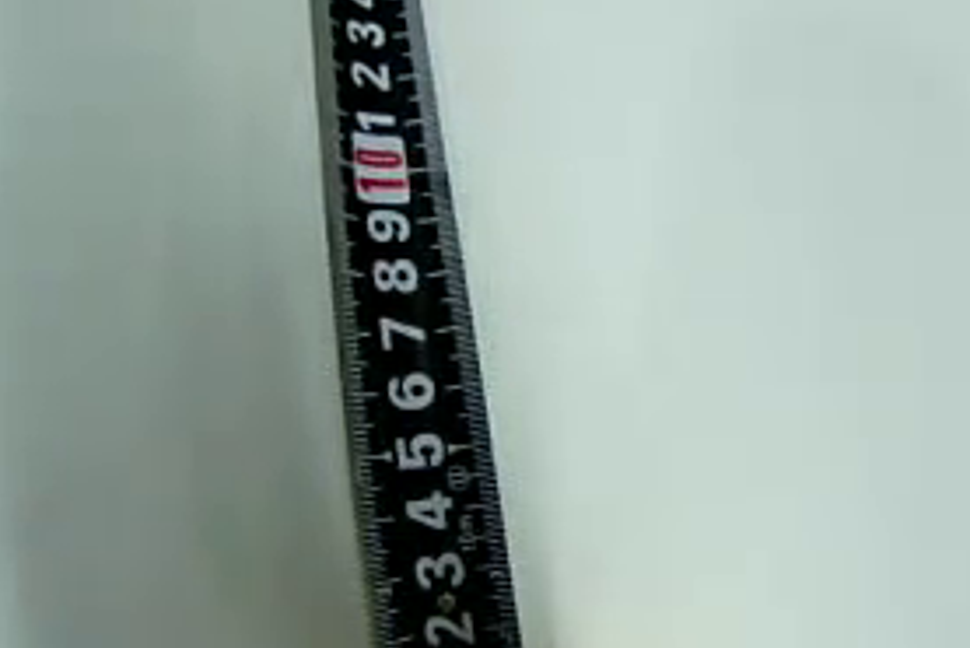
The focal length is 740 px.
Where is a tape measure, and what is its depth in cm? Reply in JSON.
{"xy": [432, 509], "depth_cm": 11.2}
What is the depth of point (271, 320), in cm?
13.6
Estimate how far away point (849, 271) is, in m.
0.134
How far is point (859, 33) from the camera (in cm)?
14.1
